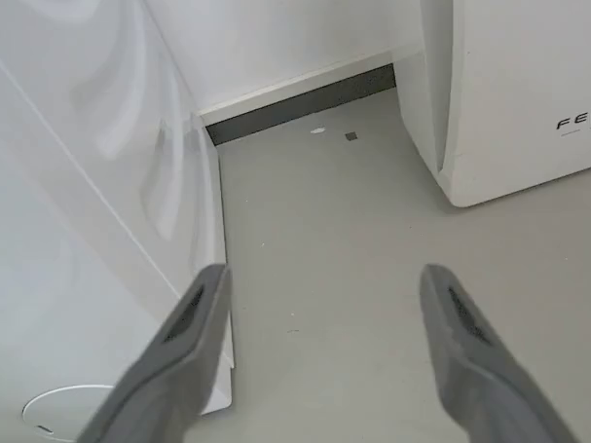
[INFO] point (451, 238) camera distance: 57.3 centimetres
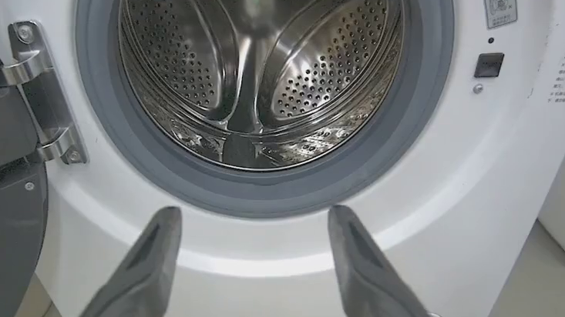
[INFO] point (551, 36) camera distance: 33.1 centimetres
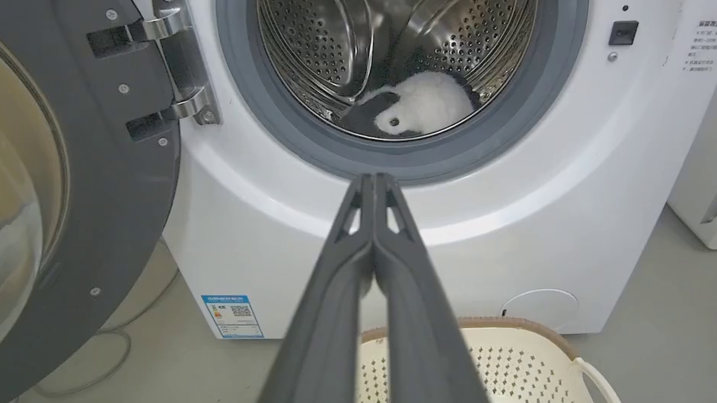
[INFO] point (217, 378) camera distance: 61.7 centimetres
